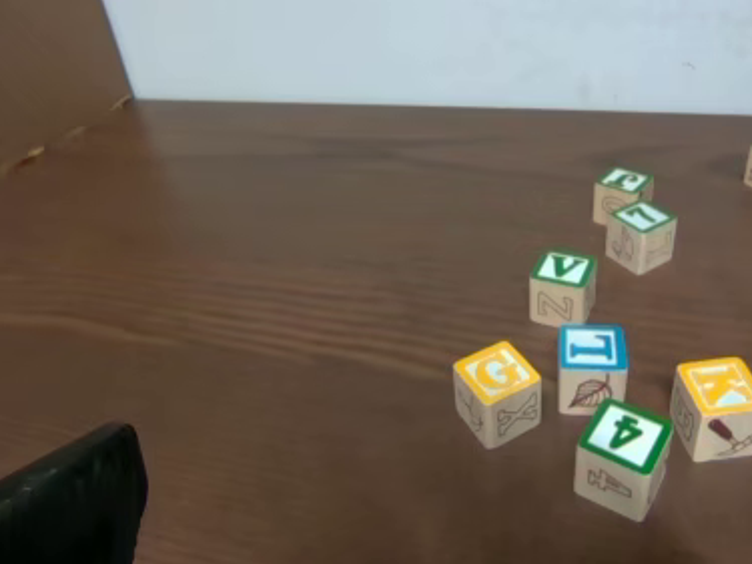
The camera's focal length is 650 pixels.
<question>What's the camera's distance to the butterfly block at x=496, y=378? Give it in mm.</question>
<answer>289 millimetres</answer>
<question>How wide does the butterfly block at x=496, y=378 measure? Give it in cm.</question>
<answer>4.0 centimetres</answer>
